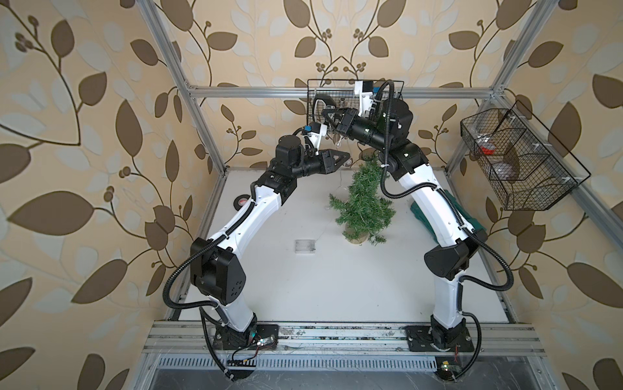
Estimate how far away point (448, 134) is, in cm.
109.9
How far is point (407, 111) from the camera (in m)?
0.511
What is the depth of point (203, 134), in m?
1.089
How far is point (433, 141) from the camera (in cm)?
114.4
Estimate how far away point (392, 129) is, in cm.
52.8
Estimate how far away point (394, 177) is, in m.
0.557
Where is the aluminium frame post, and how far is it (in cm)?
(184, 89), 92.1 cm
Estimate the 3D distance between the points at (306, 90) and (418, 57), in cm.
42.2
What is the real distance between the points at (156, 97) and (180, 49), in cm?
19.5
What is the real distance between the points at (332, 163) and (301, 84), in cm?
43.7
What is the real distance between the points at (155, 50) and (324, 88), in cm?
58.5
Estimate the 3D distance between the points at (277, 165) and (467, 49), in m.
0.786
